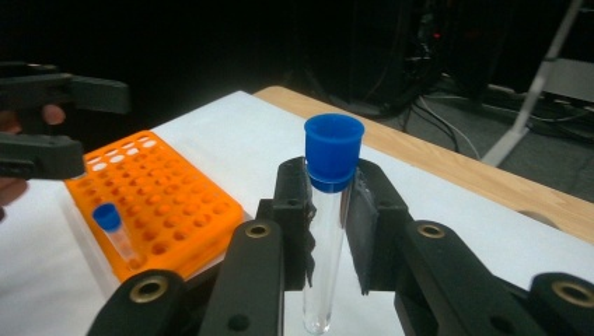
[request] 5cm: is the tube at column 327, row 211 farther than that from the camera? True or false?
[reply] true
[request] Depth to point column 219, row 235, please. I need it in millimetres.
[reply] Somewhere near 297mm.
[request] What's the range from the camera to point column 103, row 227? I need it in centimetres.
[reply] About 22.3cm.
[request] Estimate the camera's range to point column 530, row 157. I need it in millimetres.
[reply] Looks like 1384mm.
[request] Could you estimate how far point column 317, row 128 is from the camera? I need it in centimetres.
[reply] Around 7.3cm.
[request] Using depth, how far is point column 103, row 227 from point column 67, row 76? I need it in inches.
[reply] Best guess: 4.7in.
